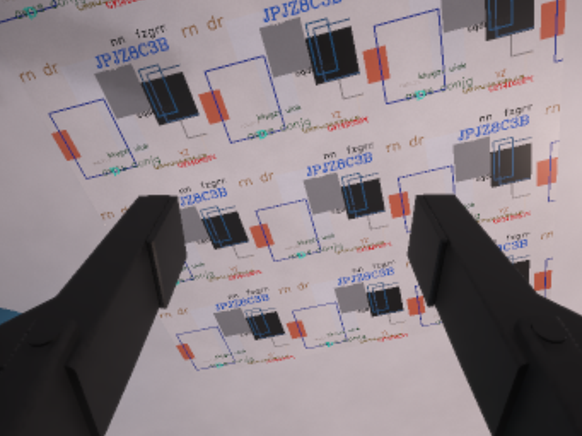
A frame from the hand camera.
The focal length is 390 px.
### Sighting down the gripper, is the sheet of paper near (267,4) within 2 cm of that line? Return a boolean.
false

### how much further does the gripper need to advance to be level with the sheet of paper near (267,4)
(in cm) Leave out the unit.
6.6

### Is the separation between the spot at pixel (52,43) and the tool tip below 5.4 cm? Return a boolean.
false

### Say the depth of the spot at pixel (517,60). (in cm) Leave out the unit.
15.5

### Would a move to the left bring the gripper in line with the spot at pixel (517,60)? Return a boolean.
false

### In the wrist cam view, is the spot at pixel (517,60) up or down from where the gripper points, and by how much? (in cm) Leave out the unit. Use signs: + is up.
3.1

